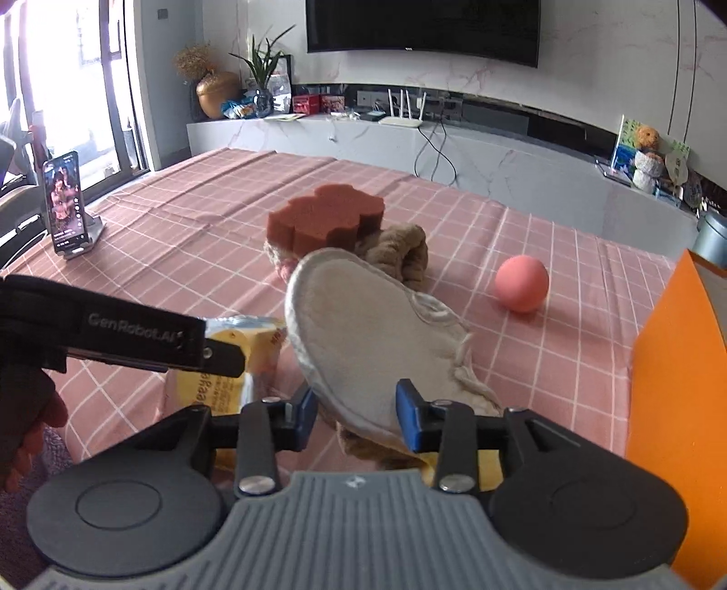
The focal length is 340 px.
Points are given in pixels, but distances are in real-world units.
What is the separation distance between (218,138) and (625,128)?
2.39 m

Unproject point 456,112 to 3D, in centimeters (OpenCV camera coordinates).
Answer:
(47.3, -93.9, 141.4)

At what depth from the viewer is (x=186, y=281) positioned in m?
0.34

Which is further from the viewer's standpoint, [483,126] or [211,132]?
[211,132]

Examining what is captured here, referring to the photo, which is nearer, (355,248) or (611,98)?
(355,248)

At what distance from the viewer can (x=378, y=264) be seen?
265mm

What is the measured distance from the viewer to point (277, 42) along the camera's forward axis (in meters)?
1.61

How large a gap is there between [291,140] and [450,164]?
0.91 metres

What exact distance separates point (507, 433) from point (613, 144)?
5.576 ft

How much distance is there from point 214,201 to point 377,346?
0.46m

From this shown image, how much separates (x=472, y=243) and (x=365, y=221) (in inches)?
5.91

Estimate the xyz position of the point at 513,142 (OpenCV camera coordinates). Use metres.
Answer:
(0.676, -0.717, 1.266)

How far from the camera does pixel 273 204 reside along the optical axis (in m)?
0.48

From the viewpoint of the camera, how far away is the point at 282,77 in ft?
5.71

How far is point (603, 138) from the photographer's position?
3.644 ft

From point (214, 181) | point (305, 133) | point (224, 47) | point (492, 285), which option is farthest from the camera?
point (224, 47)

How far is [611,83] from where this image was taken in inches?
36.32

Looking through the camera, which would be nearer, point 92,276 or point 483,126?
point 92,276

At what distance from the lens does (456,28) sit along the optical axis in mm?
1075

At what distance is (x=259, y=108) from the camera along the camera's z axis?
70.47 inches

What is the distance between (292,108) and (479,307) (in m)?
2.02

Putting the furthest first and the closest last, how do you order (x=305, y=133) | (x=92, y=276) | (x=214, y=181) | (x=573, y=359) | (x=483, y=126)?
1. (x=305, y=133)
2. (x=483, y=126)
3. (x=214, y=181)
4. (x=92, y=276)
5. (x=573, y=359)

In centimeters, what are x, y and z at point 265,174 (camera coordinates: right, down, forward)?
(-17.8, -25.0, 59.9)
